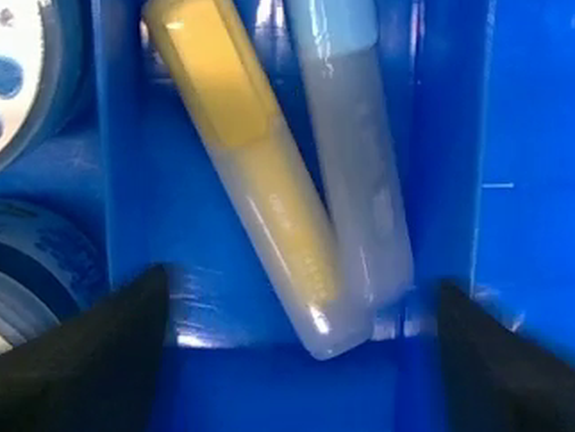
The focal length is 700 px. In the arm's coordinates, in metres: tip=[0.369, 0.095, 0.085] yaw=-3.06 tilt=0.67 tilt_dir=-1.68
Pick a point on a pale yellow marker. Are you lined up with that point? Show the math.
Pale yellow marker: pixel (193, 22)
Spot straight below the gripper: (282, 228)
Error right in the picture ≈ -0.022 m
Error up in the picture ≈ 0.056 m
Picture right, in the arm's axes = (cos(yaw), sin(yaw)) = (cos(-3.06), sin(-3.06)) = (-0.997, -0.082)
Picture up, in the arm's axes = (-sin(yaw), cos(yaw)) = (0.082, -0.997)
Move = error right × picture right + error up × picture up = -0.022 × (-0.997, -0.082) + 0.056 × (0.082, -0.997) = (0.027, -0.054) m
Goal = tip + move = (0.369, 0.095) + (0.027, -0.054) = (0.396, 0.041) m
Length of the move = √(0.027² + (-0.054)²) = 0.060 m
Lined up (within 0.02 m)? 0.060 ≥ 0.02, so no
